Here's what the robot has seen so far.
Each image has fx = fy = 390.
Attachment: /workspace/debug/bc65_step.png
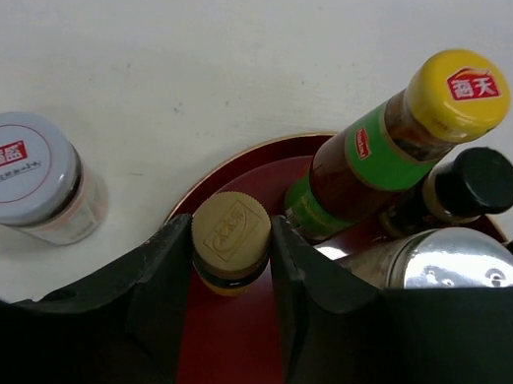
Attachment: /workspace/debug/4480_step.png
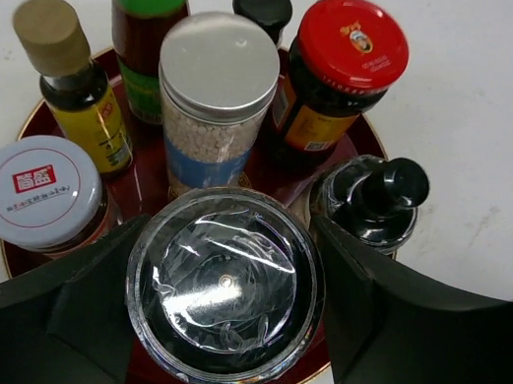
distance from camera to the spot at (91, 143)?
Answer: approx. 24.0 centimeters
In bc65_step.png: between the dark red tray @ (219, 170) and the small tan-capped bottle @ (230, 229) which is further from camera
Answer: the dark red tray
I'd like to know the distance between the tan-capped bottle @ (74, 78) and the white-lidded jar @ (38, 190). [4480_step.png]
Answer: approx. 6.2 centimeters
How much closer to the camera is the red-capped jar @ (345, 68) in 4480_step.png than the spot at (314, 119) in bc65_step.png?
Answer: 13.2 centimeters
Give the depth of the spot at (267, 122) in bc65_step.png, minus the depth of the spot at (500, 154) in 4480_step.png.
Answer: -5.5 centimeters
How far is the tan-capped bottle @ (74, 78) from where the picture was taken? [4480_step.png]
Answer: approx. 19.1 centimeters
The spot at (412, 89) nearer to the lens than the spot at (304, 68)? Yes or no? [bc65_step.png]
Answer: yes
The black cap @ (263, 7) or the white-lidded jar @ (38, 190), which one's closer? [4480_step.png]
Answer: the white-lidded jar
